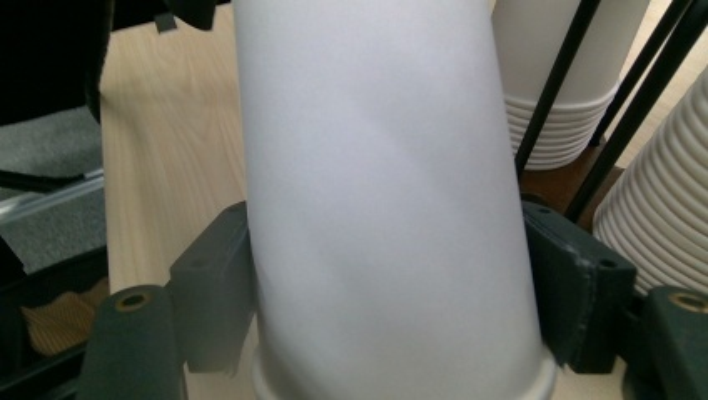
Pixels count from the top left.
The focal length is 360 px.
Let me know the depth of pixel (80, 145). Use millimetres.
Around 1292 millimetres
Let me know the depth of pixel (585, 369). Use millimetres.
Around 70 millimetres
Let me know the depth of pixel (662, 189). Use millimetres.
Around 134 millimetres
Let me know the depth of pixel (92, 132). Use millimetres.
Around 1339 millimetres
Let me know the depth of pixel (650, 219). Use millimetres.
Around 141 millimetres
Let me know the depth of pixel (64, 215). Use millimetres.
Around 1065 millimetres
